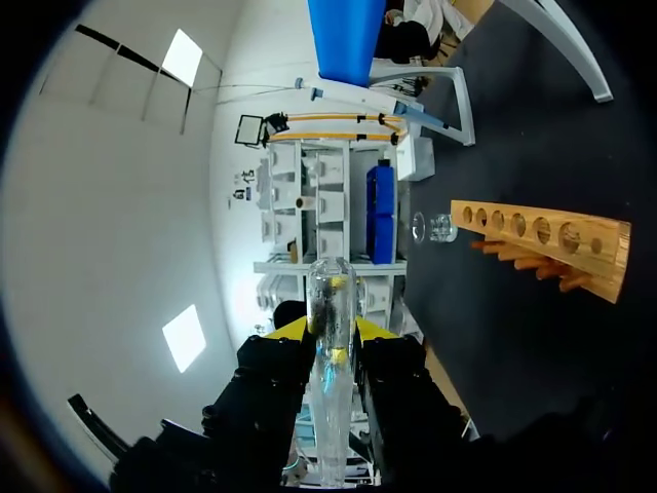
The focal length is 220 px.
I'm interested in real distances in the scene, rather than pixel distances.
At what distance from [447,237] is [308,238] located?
6.403ft

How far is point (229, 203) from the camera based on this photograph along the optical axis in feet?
7.92

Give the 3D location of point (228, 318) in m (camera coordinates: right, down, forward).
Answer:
(-1.502, 1.138, 2.713)

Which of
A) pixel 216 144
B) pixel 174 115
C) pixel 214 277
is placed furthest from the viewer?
pixel 214 277

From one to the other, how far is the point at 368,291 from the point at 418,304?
1.28m

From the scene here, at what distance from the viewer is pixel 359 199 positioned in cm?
234.5

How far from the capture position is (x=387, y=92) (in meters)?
2.06

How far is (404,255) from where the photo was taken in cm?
211.6

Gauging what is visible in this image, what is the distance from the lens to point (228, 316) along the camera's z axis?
2706 millimetres

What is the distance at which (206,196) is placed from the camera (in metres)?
2.36

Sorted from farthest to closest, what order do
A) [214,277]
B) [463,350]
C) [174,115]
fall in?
1. [214,277]
2. [174,115]
3. [463,350]

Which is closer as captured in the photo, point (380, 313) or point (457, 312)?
point (457, 312)

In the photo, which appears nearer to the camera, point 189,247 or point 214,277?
point 189,247

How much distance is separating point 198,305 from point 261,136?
202.7 cm

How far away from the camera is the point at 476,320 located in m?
0.30

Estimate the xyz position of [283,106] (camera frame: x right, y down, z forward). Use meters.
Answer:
(-0.578, -1.573, 2.165)

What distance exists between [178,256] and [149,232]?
486 millimetres

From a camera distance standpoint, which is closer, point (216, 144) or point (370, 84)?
point (370, 84)

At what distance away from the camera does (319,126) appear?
7.031 feet

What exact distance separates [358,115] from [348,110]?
1.701 feet

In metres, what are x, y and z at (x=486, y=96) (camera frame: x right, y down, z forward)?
(0.247, -0.232, 0.224)

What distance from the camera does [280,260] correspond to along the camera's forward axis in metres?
2.29

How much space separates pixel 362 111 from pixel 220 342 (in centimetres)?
351.9
